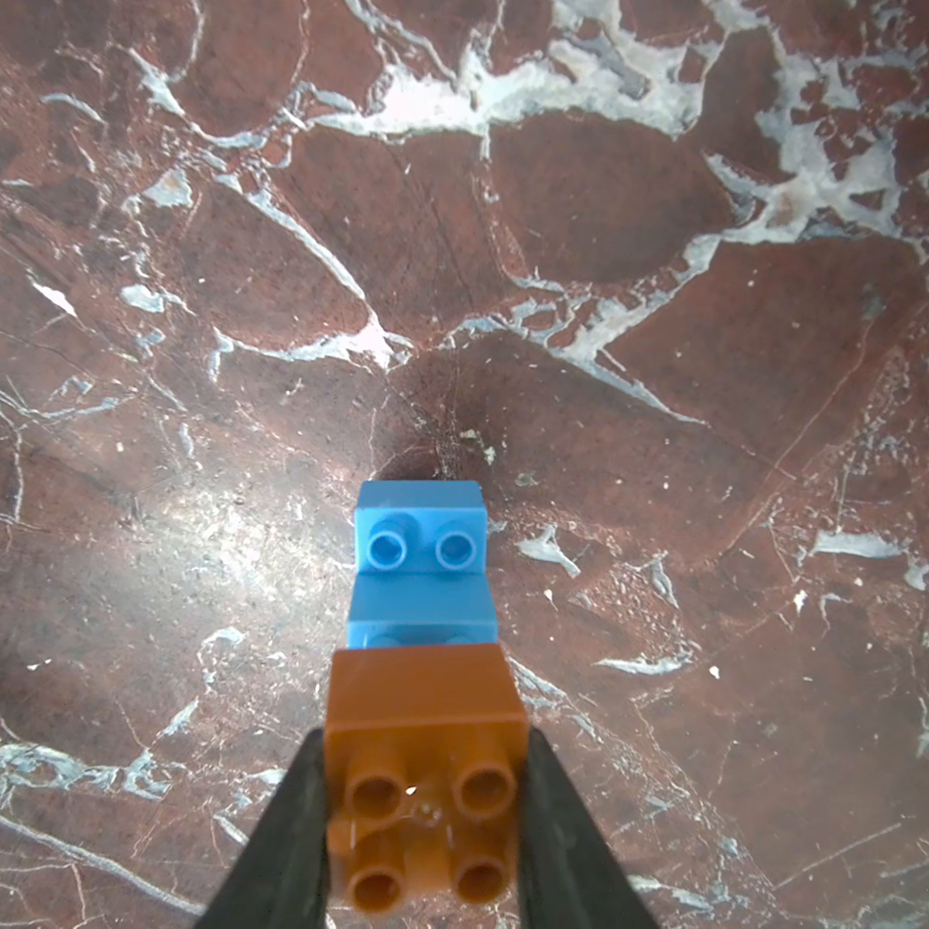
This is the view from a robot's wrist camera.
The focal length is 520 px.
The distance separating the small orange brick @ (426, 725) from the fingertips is 2 cm.
